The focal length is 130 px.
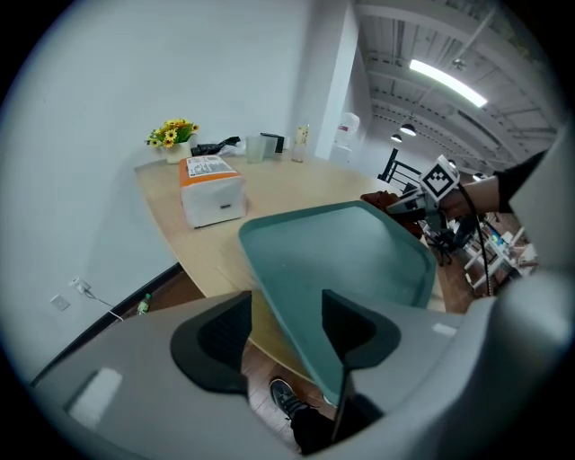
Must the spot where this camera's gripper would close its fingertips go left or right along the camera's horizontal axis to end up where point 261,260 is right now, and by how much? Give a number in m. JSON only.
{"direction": "left", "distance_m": 0.039}

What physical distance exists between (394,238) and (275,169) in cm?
43.2

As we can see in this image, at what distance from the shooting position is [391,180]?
10.280ft

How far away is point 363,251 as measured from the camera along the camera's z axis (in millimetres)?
210

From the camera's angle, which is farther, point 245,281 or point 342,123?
point 342,123

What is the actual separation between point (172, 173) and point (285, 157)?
530mm

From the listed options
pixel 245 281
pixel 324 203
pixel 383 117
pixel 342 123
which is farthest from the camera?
pixel 383 117

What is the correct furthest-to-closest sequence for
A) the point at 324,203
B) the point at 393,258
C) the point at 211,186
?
1. the point at 324,203
2. the point at 393,258
3. the point at 211,186

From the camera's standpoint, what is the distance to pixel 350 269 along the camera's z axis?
176 millimetres

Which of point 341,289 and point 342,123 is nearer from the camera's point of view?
point 341,289

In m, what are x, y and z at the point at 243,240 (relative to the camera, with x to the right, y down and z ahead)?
(-0.060, 0.018, 0.183)

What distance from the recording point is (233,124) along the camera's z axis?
2.162ft

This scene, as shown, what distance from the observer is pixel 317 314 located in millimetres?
124

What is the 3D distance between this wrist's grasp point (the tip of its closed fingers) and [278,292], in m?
0.04

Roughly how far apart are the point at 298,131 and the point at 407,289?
687 mm

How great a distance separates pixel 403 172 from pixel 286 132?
3.73m

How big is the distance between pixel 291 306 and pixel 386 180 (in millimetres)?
4305

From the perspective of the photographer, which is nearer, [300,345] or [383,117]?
[300,345]

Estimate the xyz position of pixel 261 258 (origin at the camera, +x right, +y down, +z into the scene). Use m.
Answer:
(-0.032, 0.040, 0.169)

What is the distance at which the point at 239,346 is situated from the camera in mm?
69

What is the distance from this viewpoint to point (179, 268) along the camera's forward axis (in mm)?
824

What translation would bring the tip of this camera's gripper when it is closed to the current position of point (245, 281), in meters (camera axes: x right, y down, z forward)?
(-0.054, 0.008, 0.033)

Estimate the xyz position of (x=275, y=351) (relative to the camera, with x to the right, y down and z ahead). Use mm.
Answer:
(-10, 110, 94)

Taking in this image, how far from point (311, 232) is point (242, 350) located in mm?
187

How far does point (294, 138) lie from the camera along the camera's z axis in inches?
47.61

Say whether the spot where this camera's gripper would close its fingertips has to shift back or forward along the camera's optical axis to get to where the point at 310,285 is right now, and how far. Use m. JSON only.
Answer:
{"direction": "forward", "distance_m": 0.041}

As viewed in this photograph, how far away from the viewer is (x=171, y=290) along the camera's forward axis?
2.444ft
